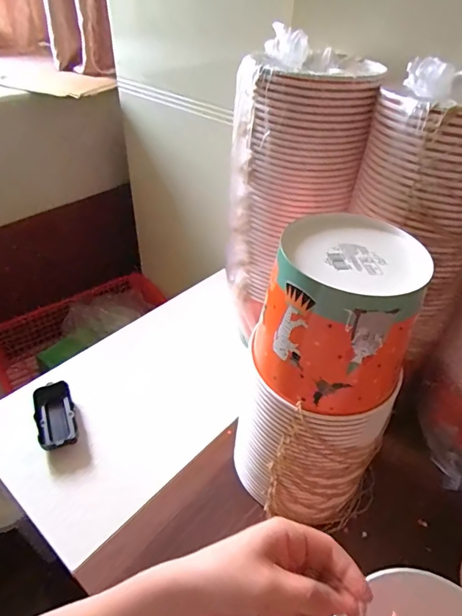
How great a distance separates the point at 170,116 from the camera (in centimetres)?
122.5

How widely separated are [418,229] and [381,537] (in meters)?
0.372

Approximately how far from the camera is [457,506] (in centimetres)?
53.5

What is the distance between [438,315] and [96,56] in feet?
3.706

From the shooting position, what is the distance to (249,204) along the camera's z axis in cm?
57.1

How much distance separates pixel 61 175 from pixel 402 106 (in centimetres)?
107.4

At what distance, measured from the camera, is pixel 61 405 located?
62.5 centimetres

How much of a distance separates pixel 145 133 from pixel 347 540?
43.86 inches

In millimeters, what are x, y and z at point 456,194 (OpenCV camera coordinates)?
(228, -115, 421)

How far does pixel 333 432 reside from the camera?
402 mm

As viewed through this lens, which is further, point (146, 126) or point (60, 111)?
point (146, 126)

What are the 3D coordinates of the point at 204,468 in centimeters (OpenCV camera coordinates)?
(-3.6, 21.7, 55.9)

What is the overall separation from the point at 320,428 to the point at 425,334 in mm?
219

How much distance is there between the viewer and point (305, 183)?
52.4 cm

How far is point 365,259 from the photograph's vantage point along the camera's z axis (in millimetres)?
373

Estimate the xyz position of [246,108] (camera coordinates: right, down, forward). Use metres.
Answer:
(0.019, -0.245, 0.509)

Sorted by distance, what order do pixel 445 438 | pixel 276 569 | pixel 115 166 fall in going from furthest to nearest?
pixel 115 166, pixel 445 438, pixel 276 569

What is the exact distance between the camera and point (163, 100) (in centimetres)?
119.9

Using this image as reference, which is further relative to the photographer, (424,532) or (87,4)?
(87,4)

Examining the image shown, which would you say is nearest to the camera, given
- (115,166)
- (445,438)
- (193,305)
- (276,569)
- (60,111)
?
(276,569)

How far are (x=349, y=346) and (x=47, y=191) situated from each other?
1163 mm

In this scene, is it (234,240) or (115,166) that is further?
(115,166)
